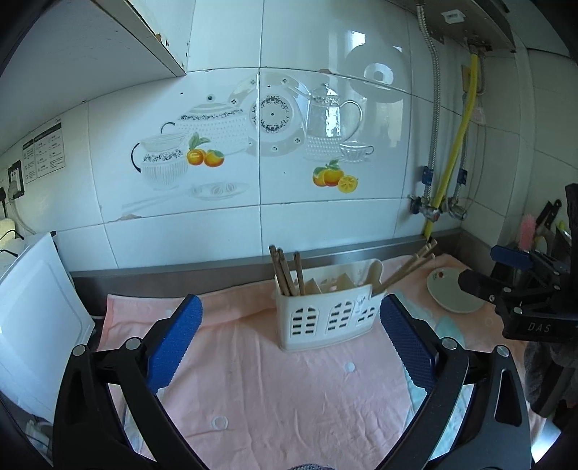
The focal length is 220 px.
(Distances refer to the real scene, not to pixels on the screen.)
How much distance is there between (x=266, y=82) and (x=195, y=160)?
0.179 meters

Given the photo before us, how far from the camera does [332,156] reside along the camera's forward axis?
39.8cm

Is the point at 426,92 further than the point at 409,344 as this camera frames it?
Yes

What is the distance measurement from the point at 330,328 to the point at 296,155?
30.8cm

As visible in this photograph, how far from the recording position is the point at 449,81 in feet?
1.209

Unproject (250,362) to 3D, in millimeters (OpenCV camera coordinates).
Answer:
(-72, 225, 341)

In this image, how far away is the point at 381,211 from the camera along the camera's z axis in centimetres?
48.4

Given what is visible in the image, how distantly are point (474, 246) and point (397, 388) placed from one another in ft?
1.710

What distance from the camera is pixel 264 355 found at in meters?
0.357

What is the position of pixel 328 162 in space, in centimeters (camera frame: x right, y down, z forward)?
(7.1, -13.4, 40.2)

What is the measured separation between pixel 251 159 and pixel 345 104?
0.204m

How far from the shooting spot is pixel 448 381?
4.5cm

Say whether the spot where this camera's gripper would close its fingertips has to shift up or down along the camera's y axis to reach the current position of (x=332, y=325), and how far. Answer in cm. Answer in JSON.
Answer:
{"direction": "down", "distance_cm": 12.3}

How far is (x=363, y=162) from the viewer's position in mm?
419

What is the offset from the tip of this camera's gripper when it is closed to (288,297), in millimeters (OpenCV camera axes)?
(-4, 54, 175)

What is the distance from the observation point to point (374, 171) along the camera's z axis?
43.5cm

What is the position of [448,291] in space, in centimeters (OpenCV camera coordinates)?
(42.4, 15.6, 47.8)

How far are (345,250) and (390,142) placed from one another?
10.09 inches

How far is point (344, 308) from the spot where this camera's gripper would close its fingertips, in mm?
241

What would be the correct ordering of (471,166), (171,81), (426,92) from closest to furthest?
(171,81) → (426,92) → (471,166)

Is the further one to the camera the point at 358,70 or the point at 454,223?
the point at 454,223

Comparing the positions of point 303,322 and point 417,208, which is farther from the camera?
point 417,208

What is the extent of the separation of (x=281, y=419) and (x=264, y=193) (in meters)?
0.383

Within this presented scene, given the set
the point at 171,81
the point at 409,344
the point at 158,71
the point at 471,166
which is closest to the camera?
the point at 409,344

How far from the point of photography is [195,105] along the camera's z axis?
295mm

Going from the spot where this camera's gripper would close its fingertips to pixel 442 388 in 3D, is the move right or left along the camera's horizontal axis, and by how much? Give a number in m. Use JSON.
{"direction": "right", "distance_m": 0.047}

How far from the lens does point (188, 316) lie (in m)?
0.095
